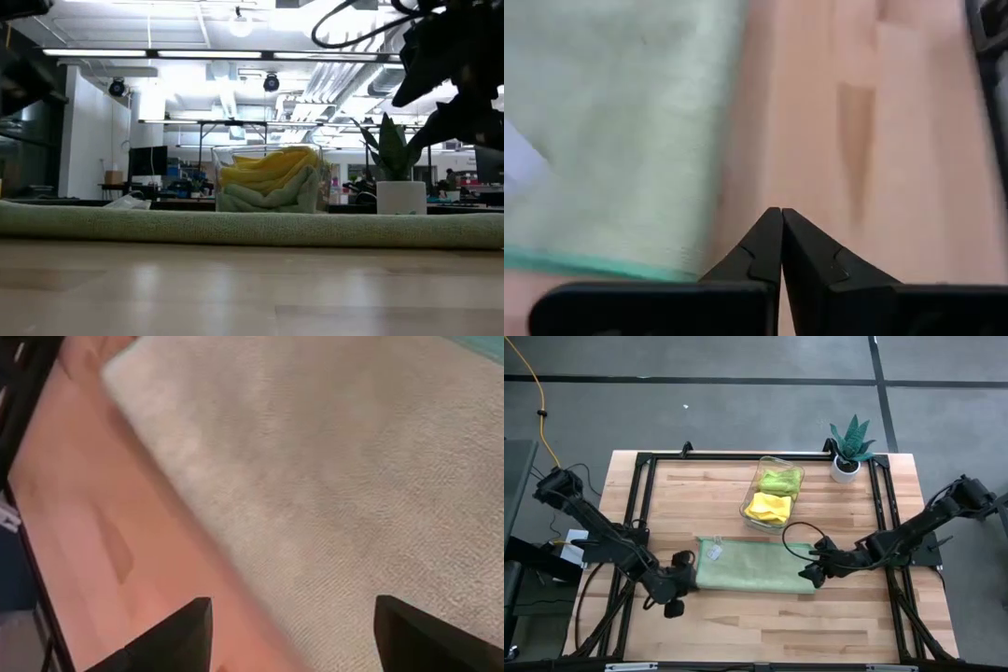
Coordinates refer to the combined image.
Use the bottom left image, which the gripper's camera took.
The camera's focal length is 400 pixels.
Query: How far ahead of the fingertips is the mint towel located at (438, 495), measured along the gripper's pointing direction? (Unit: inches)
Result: 3
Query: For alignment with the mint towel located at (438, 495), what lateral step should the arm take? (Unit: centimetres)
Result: 7 to the right
